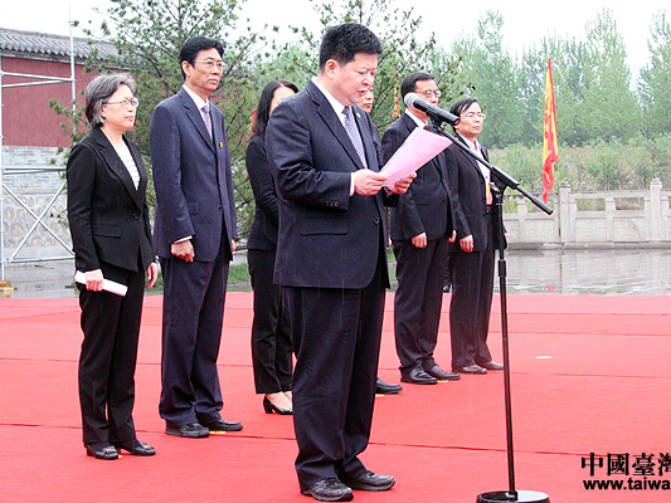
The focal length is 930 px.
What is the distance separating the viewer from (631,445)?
3341 millimetres

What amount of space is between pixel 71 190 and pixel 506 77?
44280 millimetres

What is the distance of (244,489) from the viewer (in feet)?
9.61

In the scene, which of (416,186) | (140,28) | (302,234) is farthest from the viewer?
(140,28)

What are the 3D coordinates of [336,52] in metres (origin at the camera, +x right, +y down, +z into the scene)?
(0.00, -0.63, 2.94)

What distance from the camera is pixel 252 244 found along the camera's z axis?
4.24 meters

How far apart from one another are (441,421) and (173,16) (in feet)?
35.2

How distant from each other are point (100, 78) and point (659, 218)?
2074 cm

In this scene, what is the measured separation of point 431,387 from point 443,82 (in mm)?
8944

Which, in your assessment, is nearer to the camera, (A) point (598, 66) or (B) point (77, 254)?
(B) point (77, 254)

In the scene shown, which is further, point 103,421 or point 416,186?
point 416,186

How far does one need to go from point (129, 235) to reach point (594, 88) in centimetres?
4060

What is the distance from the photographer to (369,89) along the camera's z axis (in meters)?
3.08

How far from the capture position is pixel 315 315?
2.94 metres

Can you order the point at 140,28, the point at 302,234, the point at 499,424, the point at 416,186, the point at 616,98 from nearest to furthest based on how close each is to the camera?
the point at 302,234, the point at 499,424, the point at 416,186, the point at 140,28, the point at 616,98

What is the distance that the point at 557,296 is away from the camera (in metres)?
9.62

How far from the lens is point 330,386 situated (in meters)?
2.92

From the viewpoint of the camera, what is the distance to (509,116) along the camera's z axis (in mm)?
46029

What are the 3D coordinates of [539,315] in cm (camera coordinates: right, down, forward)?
(172, 54, 781)

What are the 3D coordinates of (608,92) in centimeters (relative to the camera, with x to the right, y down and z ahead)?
(1208, -704, 4096)

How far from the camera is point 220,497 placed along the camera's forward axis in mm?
2854

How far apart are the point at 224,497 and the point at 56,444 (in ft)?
3.42

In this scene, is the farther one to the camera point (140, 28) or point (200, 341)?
point (140, 28)
